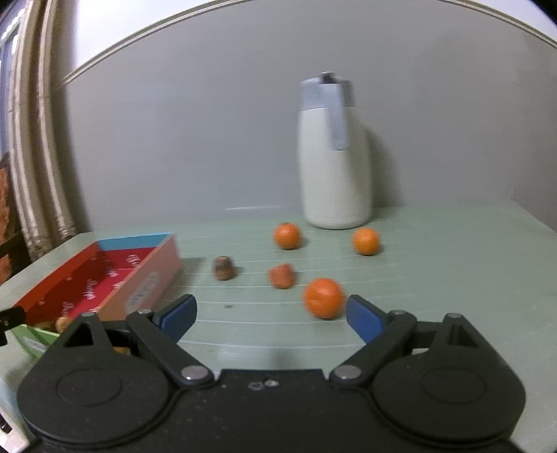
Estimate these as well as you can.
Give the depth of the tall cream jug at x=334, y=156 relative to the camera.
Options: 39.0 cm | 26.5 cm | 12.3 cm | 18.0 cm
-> 39.0 cm
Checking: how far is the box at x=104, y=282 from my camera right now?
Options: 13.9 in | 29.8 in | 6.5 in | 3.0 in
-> 13.9 in
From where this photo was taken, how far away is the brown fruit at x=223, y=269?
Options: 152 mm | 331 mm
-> 331 mm
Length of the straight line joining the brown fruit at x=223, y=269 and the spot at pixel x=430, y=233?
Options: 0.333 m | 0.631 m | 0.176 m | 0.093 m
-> 0.333 m
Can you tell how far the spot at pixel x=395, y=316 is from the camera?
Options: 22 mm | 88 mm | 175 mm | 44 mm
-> 88 mm
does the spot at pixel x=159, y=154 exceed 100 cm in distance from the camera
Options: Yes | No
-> No
